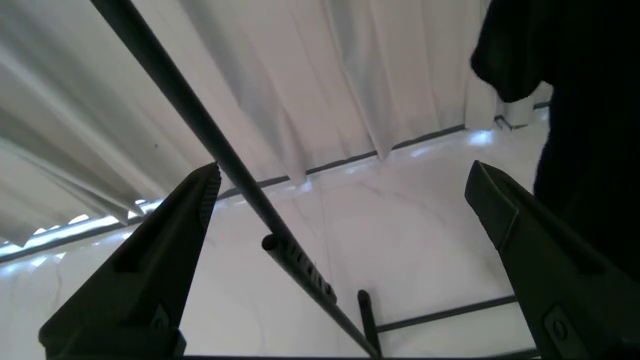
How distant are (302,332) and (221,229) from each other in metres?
0.614

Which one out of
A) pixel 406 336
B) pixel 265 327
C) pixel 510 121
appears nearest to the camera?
pixel 406 336

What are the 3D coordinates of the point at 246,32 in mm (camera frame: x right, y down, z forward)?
(-221, -472, 1013)

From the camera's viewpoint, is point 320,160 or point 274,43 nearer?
point 274,43

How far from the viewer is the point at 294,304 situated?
1136 millimetres

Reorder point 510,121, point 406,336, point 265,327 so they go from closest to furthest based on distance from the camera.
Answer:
point 406,336 → point 265,327 → point 510,121

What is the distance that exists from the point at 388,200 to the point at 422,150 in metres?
0.283

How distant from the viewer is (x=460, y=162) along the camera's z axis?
1.284 meters

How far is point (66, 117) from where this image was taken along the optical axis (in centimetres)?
106.6

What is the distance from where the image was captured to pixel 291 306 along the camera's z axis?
113.3 cm

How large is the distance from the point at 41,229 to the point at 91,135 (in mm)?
985

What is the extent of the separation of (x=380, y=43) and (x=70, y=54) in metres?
0.994

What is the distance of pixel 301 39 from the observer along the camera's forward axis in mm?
1055

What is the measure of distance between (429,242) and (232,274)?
0.766 m

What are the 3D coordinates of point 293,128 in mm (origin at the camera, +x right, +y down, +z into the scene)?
(-96, -222, 1341)

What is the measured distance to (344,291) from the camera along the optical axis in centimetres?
110.8

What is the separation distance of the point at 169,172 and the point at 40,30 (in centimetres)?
64.3

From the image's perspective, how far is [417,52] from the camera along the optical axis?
1151 mm

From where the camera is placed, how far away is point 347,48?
1093 mm

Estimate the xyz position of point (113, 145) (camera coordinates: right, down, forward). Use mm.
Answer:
(-768, -139, 1212)

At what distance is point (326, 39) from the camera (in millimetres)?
1065

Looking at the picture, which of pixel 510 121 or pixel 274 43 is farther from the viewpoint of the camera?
pixel 510 121
